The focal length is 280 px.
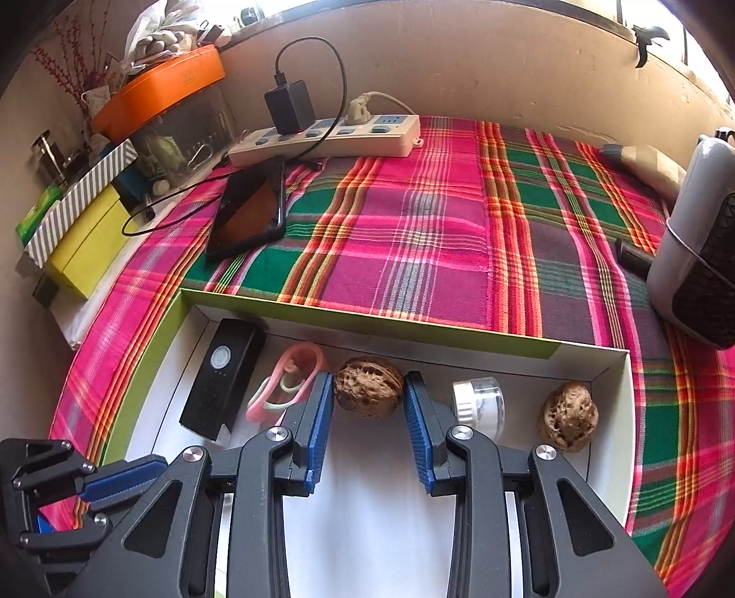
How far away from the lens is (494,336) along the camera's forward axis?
3.98 inches

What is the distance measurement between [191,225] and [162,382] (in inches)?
7.91

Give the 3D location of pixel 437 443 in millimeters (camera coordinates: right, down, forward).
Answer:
(21, 39, 73)

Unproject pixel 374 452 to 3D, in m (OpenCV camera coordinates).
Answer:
(0.004, 0.064, 0.114)

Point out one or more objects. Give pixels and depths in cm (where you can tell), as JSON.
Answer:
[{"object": "black grille", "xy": [698, 267]}, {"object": "white lid", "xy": [480, 405], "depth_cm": 9.3}, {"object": "walnut", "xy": [568, 416], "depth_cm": 8.2}, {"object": "black bike light", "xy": [225, 377], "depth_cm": 12.3}]

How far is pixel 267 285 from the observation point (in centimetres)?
18.2

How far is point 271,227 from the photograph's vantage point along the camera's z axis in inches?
8.13

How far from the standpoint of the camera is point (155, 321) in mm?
191

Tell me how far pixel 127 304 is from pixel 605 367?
14.65 inches

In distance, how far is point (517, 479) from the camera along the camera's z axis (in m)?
0.061

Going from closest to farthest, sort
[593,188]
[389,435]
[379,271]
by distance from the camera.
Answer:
[389,435]
[379,271]
[593,188]

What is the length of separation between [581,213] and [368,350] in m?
0.213

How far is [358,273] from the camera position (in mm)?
174

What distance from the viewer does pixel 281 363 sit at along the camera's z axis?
128 mm

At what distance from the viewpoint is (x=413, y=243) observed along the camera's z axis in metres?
0.182

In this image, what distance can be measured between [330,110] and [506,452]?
0.488 meters

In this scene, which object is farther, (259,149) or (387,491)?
(259,149)

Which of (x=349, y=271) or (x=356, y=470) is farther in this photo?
(x=349, y=271)
